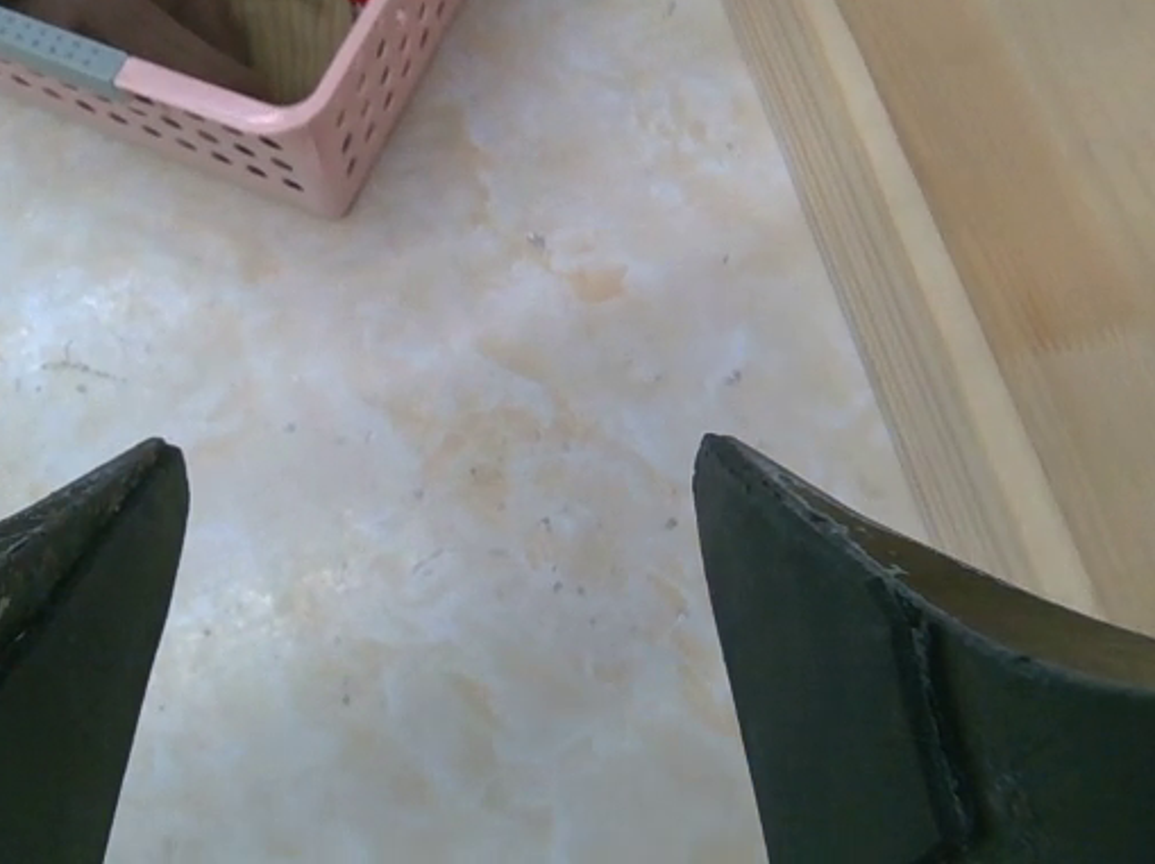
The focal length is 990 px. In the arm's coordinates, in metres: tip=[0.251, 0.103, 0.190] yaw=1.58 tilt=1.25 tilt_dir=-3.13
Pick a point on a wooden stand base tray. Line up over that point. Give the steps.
Wooden stand base tray: pixel (1117, 200)
Going straight down, the gripper lands at: (461, 599)
Error right in the image ≈ 0.237 m
Error up in the image ≈ 0.136 m
Image right, in the arm's axes = (cos(yaw), sin(yaw)) = (cos(1.58), sin(1.58)) = (-0.009, 1.000)
Image up, in the arm's axes = (-sin(yaw), cos(yaw)) = (-1.000, -0.009)
Move = error right × image right + error up × image up = 0.237 × (-0.009, 1.000) + 0.136 × (-1.000, -0.009) = (-0.138, 0.236) m
Target = tip + move = (0.251, 0.103) + (-0.138, 0.236) = (0.113, 0.339) m
Distance to move = √((-0.138)² + 0.236²) = 0.273 m
Already lined up (within 0.02 m)? 0.273 ≥ 0.02, so no
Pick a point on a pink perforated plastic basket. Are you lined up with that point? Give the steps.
Pink perforated plastic basket: pixel (293, 150)
Going straight down, the gripper lands at: (461, 599)
Error right in the image ≈ -0.053 m
Error up in the image ≈ 0.132 m
Image right, in the arm's axes = (cos(yaw), sin(yaw)) = (cos(1.58), sin(1.58)) = (-0.009, 1.000)
Image up, in the arm's axes = (-sin(yaw), cos(yaw)) = (-1.000, -0.009)
Move = error right × image right + error up × image up = -0.053 × (-0.009, 1.000) + 0.132 × (-1.000, -0.009) = (-0.132, -0.054) m
Target = tip + move = (0.251, 0.103) + (-0.132, -0.054) = (0.119, 0.049) m
Distance to move = √((-0.132)² + (-0.054)²) = 0.143 m
Lined up (within 0.02 m)? 0.143 ≥ 0.02, so no
